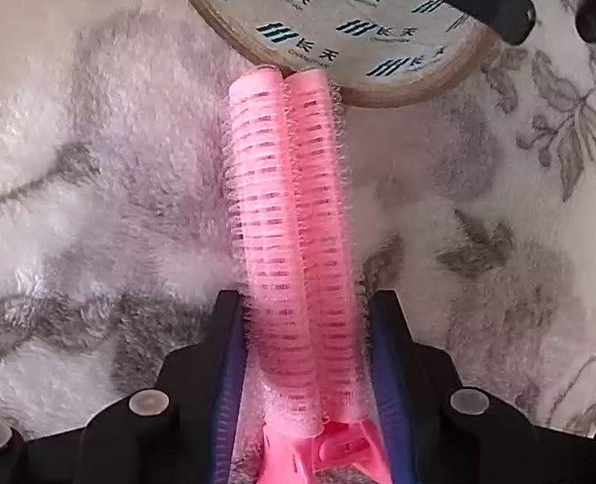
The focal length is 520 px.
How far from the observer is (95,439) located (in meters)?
0.071

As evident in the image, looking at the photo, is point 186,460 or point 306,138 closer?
point 186,460

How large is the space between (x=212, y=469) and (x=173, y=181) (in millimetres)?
70

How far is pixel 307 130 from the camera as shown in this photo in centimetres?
11.3

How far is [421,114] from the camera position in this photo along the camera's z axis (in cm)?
15.7

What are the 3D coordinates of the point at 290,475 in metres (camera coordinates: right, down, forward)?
(-0.002, 0.058, 0.120)

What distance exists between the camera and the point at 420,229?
0.505 ft

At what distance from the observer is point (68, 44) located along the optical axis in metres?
0.109

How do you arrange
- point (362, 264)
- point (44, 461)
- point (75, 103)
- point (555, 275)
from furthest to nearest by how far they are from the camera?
point (555, 275)
point (362, 264)
point (75, 103)
point (44, 461)

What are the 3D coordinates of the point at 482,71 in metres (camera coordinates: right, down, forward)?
(0.066, -0.059, 0.170)

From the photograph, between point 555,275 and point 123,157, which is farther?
point 555,275

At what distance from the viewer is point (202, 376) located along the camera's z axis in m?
0.091

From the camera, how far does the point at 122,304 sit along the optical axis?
0.115m

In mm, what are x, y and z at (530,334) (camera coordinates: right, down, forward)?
(84, 36, 175)

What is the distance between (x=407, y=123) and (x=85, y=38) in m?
0.097

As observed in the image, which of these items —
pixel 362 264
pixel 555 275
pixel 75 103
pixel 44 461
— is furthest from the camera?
pixel 555 275

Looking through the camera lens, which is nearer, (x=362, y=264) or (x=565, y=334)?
(x=362, y=264)

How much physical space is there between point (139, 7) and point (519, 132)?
13.8cm

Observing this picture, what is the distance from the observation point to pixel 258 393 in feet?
0.430

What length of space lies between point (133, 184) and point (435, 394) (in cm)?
8.0

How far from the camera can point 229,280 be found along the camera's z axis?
0.126 metres

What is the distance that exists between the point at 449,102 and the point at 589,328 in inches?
4.53

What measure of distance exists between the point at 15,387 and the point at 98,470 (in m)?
0.052
